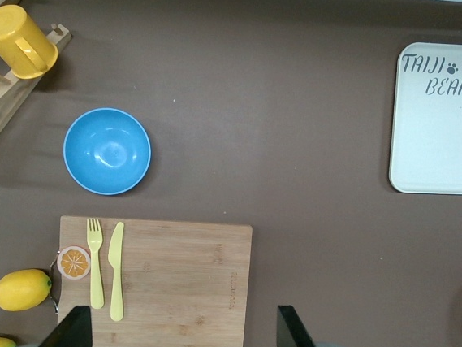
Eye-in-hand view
Input: Which side of the fingers is the orange at (73, 262) on, and how far over in centimeters?
Output: Left 21.4 centimetres.
Input: If I want the fingers aimed exactly at the plate at (107, 149), how do I shift them without going forward in centimeters?
Output: Left 15.3 centimetres, up 10.3 centimetres.
